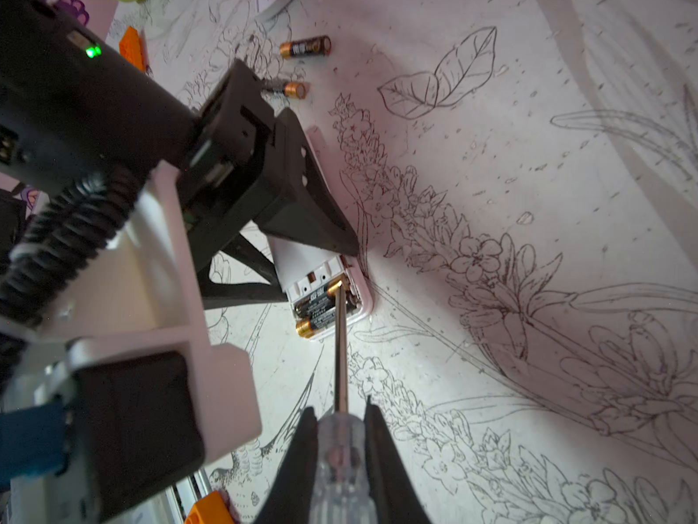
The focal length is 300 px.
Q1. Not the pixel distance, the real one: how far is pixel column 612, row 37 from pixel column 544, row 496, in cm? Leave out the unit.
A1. 18.3

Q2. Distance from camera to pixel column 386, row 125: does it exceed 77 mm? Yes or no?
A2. Yes

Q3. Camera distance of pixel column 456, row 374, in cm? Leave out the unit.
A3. 15.1

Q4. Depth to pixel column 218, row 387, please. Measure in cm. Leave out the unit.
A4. 8.4

